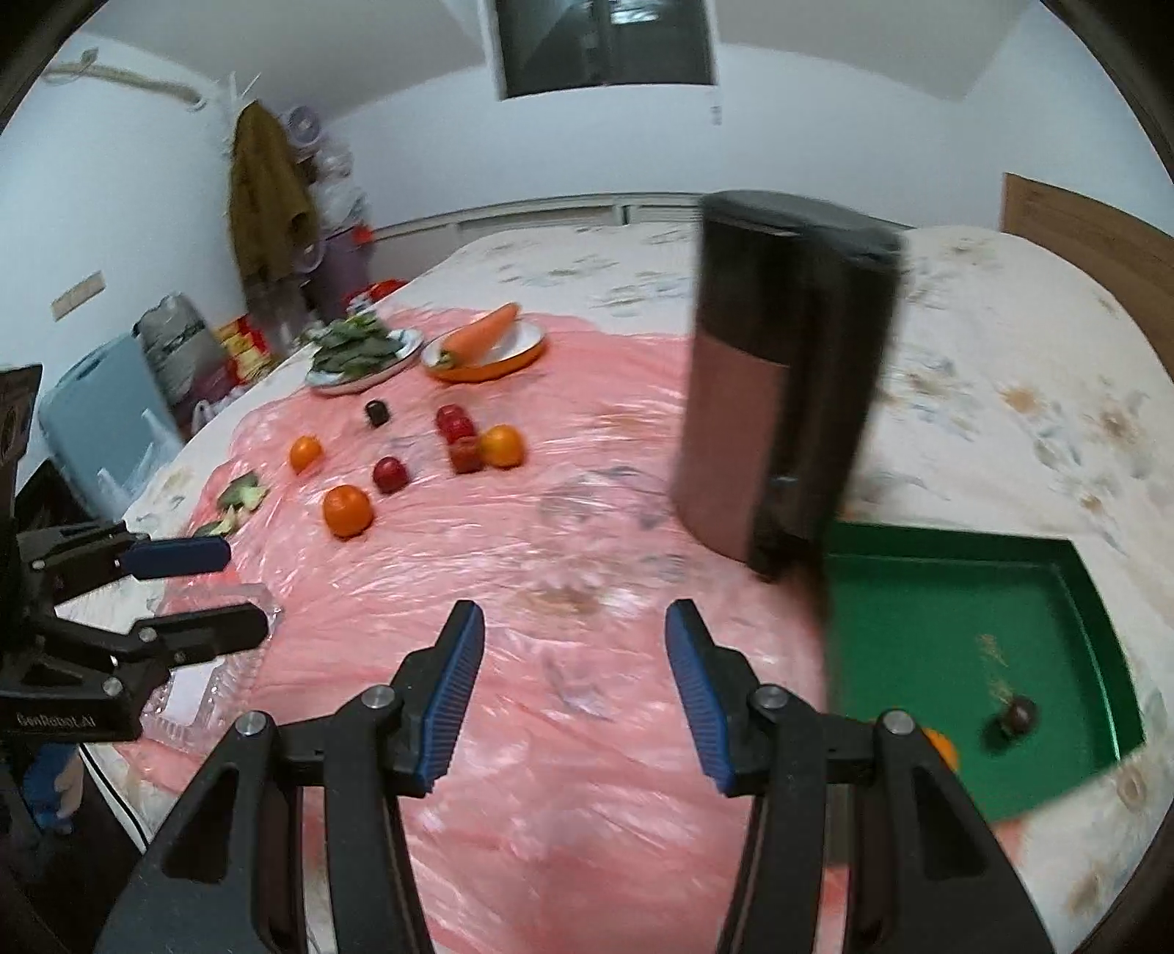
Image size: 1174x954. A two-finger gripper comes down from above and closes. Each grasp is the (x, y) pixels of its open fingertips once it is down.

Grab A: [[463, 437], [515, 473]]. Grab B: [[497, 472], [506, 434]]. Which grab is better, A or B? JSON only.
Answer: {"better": "B", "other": "slips"}

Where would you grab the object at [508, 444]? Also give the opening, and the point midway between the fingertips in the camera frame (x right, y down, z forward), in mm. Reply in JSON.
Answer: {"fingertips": [[445, 459], [531, 448]], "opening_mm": 81, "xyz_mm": [-79, -35, 403]}

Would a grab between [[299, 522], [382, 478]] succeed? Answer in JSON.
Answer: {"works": false, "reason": "slips"}

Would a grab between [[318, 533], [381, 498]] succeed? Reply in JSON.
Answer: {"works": true}

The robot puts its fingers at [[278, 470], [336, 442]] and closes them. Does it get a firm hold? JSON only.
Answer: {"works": true}

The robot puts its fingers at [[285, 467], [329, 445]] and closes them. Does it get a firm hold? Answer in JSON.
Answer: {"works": true}

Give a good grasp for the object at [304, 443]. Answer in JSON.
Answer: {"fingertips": [[286, 467], [328, 449]]}

